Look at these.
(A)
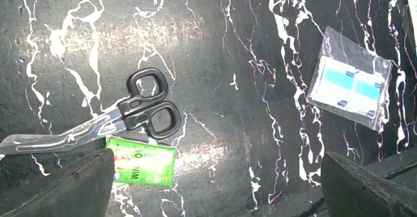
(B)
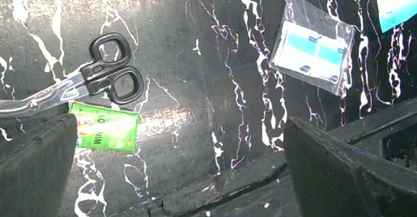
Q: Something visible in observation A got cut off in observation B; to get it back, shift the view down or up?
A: Up
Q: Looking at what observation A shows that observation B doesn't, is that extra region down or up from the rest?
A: Up
